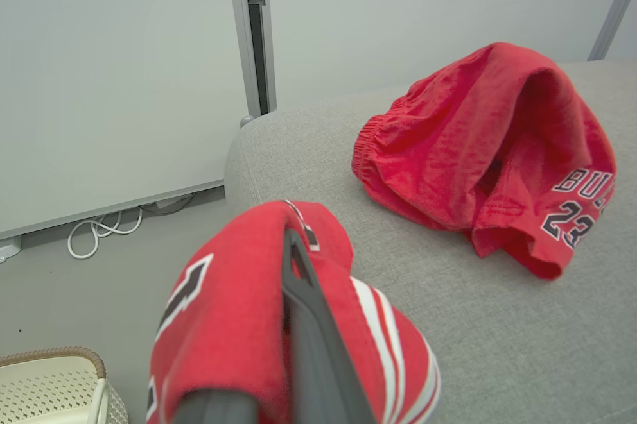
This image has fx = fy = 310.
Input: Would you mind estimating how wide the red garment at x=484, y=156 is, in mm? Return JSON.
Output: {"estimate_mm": 112}
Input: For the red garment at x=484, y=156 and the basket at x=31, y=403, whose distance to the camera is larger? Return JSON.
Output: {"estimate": "basket"}
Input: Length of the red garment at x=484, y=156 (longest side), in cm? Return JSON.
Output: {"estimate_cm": 17.6}
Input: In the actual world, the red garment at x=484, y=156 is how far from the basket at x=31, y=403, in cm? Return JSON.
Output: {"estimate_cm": 65.3}
